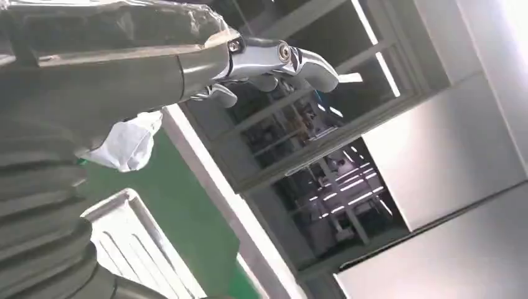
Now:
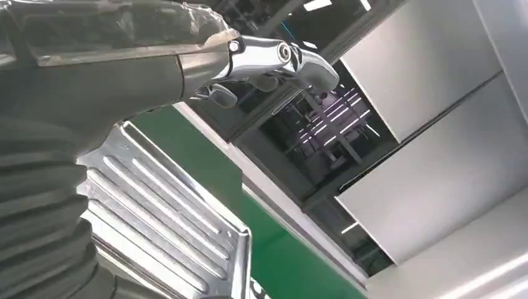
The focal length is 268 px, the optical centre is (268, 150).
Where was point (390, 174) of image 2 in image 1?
[397, 263]
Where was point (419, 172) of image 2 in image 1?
[428, 268]
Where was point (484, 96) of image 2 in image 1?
[506, 201]
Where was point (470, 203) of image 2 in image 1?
out of view
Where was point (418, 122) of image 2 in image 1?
[433, 213]
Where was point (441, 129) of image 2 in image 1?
[457, 227]
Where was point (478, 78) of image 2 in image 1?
[501, 182]
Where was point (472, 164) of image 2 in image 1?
[489, 272]
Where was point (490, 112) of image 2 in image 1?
[512, 220]
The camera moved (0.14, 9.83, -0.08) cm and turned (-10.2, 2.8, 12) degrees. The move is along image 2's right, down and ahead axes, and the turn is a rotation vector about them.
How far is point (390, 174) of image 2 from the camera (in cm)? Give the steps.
Match in image 1: (397, 263)
Lens distortion: small
With the camera's turn undone = (397, 263) rotated by (10.2, -2.8, -12) degrees = (390, 183)
Disparity in y = 183 − 174 = 9 px, too small to triangulate
Estimated depth ≈ 276.9 cm
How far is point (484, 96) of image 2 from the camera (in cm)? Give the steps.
Match in image 1: (506, 201)
Lens distortion: small
With the camera's turn undone = (506, 201) rotated by (10.2, -2.8, -12) degrees = (484, 105)
Disparity in y = 105 − 96 = 9 px, too small to triangulate
Estimated depth ≈ 248.4 cm
